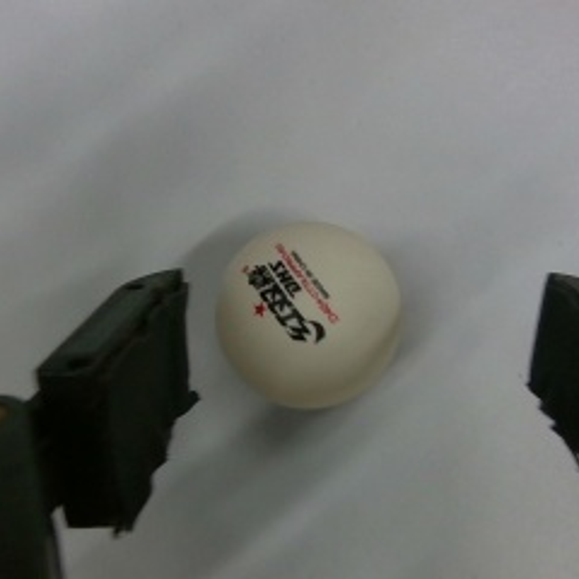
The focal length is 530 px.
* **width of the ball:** 35mm
